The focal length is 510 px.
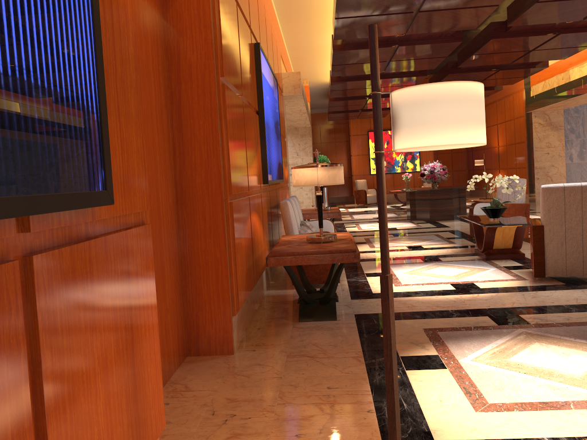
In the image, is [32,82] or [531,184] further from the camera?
[531,184]

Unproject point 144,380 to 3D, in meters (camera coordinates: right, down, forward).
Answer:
(-0.50, 0.60, 1.69)

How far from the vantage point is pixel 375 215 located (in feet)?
46.5

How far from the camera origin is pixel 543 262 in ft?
16.4

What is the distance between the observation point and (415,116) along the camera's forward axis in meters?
1.57

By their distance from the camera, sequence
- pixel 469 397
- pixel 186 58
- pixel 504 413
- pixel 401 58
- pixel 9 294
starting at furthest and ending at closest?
pixel 401 58 → pixel 186 58 → pixel 469 397 → pixel 504 413 → pixel 9 294

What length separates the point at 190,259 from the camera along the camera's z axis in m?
3.45

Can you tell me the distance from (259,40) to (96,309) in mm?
4808

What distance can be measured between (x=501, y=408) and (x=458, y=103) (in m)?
1.67

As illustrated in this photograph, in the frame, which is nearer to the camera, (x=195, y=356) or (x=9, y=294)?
(x=9, y=294)

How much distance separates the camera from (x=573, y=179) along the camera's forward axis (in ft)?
50.3

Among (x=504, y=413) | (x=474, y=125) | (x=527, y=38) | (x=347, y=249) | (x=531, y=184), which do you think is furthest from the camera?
(x=531, y=184)

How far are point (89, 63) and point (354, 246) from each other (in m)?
2.98

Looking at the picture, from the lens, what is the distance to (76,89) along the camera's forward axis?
1228mm

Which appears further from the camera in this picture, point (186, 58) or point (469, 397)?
point (186, 58)

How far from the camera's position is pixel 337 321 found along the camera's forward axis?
4107 millimetres

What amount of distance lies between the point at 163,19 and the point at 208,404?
95.5 inches

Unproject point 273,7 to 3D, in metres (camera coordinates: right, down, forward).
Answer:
(-0.33, -3.10, 8.21)

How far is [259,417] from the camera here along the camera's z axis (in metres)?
2.52

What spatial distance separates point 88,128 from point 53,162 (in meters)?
0.20

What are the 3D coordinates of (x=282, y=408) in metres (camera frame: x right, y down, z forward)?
(-0.06, 1.07, 2.60)

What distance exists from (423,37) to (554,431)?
731 centimetres

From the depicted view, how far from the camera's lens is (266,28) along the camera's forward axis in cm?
659
